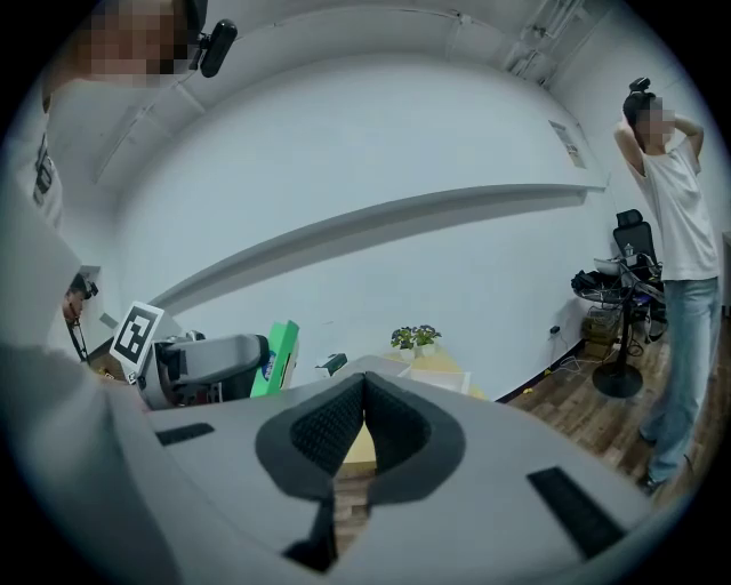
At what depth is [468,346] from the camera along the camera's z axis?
938 millimetres

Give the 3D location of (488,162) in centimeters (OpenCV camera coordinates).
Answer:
(72.3, -75.8, 75.6)

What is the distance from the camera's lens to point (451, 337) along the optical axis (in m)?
0.936

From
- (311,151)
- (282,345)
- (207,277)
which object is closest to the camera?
(282,345)

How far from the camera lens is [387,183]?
76.3cm

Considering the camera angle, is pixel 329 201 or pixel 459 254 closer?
pixel 329 201

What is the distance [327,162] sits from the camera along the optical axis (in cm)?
76.3

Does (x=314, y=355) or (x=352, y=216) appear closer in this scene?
(x=352, y=216)

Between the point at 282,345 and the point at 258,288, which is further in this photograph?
the point at 258,288

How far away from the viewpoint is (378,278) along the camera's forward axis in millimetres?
932

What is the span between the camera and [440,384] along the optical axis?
1.666ft

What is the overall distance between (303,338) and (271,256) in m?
0.520

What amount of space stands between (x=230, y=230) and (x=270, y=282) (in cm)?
37.5

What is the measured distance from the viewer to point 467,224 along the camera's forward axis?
36.19 inches

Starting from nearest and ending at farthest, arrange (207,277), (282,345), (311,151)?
(282,345) → (311,151) → (207,277)

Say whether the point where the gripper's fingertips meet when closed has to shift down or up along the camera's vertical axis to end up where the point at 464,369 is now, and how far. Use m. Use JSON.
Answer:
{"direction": "down", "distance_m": 0.443}

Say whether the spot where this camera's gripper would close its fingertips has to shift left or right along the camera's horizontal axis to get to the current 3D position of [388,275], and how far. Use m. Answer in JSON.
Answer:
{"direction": "right", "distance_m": 0.130}

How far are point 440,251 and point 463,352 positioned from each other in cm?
62.1

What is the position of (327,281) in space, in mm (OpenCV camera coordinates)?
(-216, -49, 936)

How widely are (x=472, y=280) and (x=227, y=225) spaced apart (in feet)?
4.702

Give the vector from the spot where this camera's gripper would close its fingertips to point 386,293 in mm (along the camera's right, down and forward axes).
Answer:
(117, -39, 827)

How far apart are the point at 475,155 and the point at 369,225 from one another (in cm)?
77.4

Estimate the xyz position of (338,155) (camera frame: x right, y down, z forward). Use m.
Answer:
(-0.145, -0.703, 0.762)

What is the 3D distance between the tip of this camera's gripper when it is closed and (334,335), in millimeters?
876

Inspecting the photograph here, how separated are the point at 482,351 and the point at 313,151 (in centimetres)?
153.7

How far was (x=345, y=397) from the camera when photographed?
0.276 ft

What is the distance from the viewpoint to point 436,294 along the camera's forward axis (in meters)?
0.930
